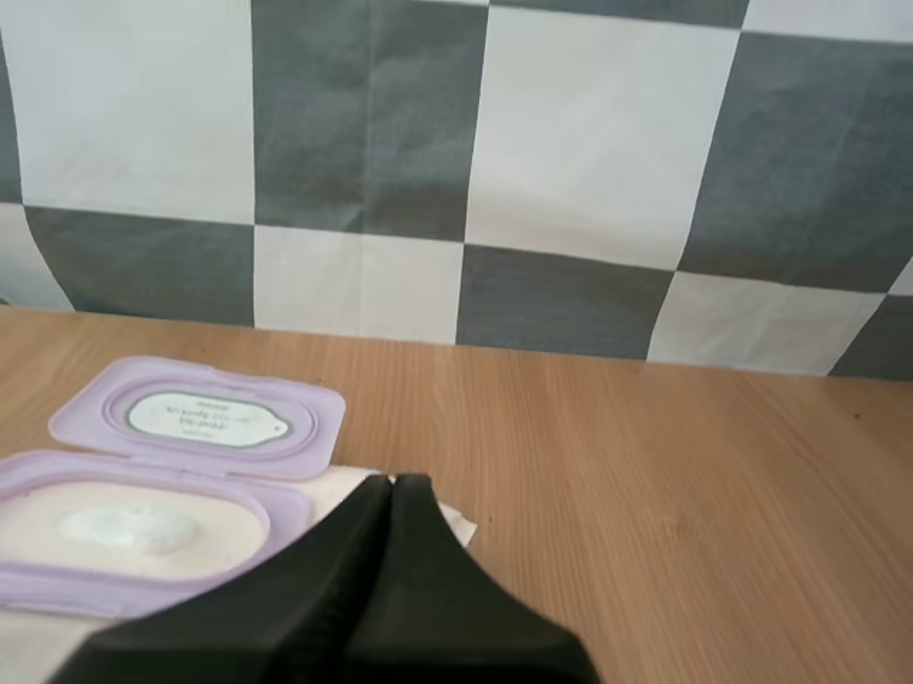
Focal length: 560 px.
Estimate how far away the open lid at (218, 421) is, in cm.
23.5
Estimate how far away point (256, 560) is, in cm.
17.2
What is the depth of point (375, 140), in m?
0.384
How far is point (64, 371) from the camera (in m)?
0.356
